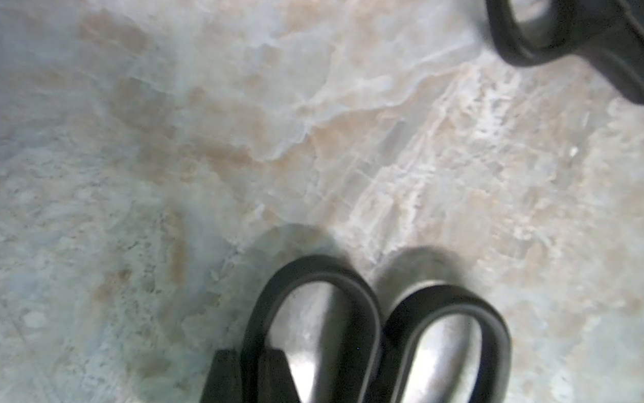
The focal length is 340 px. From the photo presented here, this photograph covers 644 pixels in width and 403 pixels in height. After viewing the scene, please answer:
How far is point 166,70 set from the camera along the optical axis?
0.078 metres

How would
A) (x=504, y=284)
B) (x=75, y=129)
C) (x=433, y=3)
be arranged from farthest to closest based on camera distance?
(x=504, y=284), (x=433, y=3), (x=75, y=129)

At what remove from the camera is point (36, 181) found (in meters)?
0.074

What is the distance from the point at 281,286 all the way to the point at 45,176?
0.220 ft

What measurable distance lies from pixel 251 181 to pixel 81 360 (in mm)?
66

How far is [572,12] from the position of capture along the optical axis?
0.099m

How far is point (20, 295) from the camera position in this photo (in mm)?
78

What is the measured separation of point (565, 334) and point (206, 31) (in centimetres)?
13.3

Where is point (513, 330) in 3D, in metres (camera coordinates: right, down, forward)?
(0.055, 0.035, 0.120)

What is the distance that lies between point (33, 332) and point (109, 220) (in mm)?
36

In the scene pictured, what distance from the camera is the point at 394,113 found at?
97mm

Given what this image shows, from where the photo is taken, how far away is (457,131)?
0.340 feet

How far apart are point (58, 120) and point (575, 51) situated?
0.135 metres

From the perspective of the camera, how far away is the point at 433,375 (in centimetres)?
11.5

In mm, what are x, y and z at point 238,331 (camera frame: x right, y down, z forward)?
(-24, 34, 96)

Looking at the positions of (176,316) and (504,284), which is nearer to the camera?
(176,316)

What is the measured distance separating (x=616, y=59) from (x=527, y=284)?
61mm

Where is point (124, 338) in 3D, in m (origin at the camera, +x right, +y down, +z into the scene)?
(-0.054, 0.035, 0.088)

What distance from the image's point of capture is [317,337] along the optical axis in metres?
0.103

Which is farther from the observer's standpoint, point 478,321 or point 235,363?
point 478,321

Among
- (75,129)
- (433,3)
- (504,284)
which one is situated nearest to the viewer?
(75,129)

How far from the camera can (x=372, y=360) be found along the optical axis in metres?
0.102
